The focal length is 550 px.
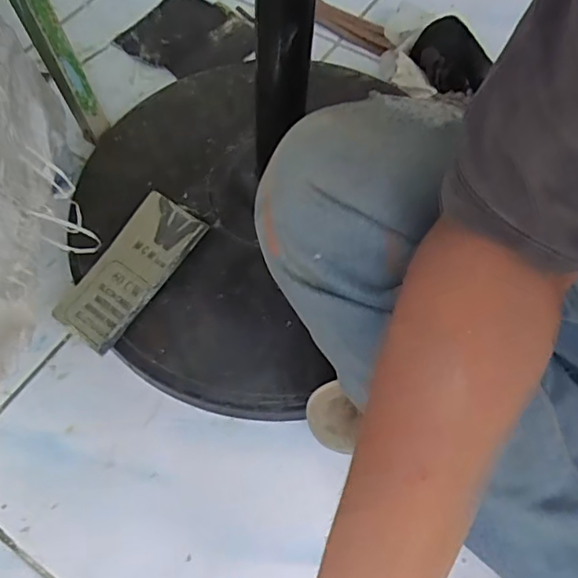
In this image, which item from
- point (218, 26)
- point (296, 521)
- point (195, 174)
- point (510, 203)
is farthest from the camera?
point (218, 26)

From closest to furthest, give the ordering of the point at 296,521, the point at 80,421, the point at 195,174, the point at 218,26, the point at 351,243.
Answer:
the point at 351,243, the point at 296,521, the point at 80,421, the point at 195,174, the point at 218,26

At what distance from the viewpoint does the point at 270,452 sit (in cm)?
43.4

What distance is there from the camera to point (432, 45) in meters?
0.603

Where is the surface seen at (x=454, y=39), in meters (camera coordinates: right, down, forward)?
(0.181, -0.273, 0.603)

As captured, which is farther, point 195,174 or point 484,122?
point 195,174

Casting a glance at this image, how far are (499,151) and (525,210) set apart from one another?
0.029 m

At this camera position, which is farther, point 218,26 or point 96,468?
point 218,26

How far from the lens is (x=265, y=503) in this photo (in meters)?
0.419

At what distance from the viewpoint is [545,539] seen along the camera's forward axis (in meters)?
0.324

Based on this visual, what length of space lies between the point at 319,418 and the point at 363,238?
167mm

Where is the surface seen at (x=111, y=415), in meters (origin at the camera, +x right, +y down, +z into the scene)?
(-0.146, 0.104, 0.454)

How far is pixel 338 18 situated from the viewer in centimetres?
66.7

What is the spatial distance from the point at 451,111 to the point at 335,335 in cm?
14.7

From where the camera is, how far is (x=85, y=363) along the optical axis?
472mm

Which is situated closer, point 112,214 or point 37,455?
point 37,455

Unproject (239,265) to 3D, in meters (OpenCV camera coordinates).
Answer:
(-0.041, -0.019, 0.458)

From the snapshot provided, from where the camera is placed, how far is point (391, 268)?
300 mm

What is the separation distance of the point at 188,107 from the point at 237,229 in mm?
163

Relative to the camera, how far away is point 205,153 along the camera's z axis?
20.68 inches

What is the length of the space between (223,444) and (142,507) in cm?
7.6

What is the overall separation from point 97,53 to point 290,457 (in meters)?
0.521

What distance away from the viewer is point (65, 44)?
504 millimetres
